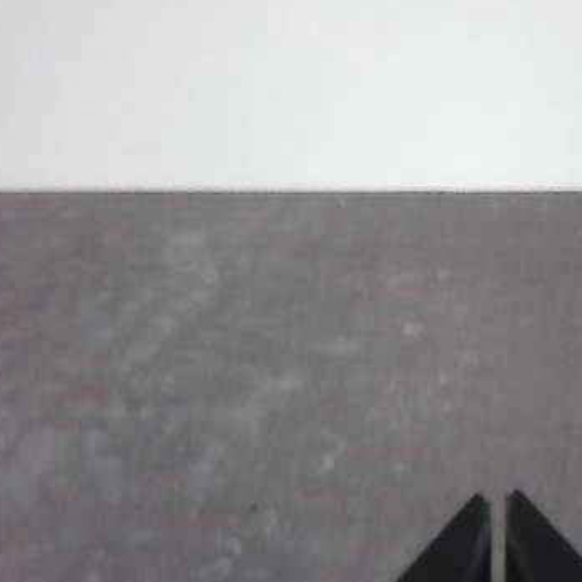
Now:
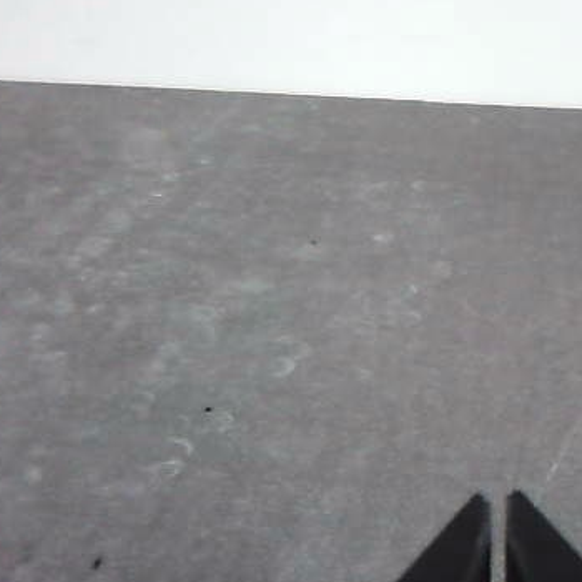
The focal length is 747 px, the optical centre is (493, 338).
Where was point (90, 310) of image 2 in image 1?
[141, 414]
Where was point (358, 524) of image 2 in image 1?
out of view
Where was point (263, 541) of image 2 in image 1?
out of view
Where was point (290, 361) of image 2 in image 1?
[329, 458]
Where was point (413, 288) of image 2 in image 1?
[443, 378]
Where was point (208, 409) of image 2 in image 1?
[254, 509]
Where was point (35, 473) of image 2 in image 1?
[95, 579]
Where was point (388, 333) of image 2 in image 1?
[421, 425]
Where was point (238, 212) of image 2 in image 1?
[276, 310]
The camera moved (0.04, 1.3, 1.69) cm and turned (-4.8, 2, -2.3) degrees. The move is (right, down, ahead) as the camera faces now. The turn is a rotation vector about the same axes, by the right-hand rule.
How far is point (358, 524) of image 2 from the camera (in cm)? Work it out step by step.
Match in image 1: out of view, so can't triangulate
Estimated depth ≈ 27.1 cm
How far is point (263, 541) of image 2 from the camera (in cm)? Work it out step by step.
Match in image 1: out of view, so can't triangulate
Estimated depth ≈ 26.1 cm
